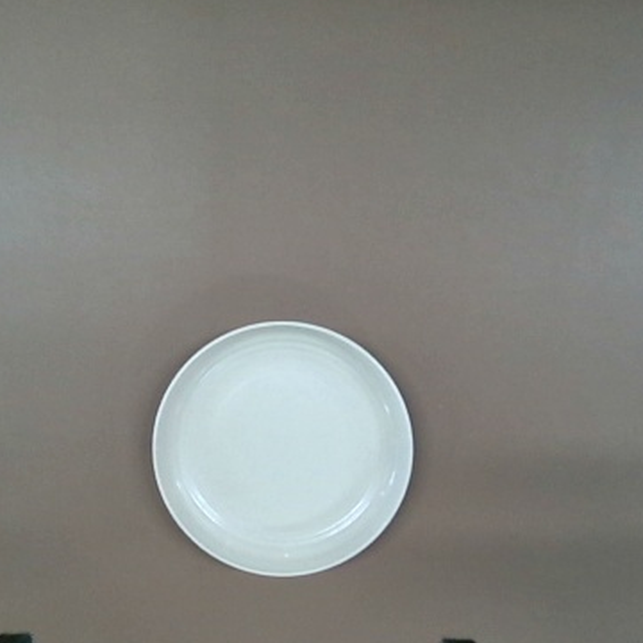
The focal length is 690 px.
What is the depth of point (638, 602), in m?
0.558
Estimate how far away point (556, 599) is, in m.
0.560
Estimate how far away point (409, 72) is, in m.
0.508
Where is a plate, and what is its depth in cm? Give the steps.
Location: (281, 431)
Edges: (152, 449), (411, 449)
Size in the image = 411 - 152 = 259 px
Physical size ≈ 19.9 cm
Depth = focal length * physical size / size in the image = 690 * 19.9 / 259 = 53.0 cm
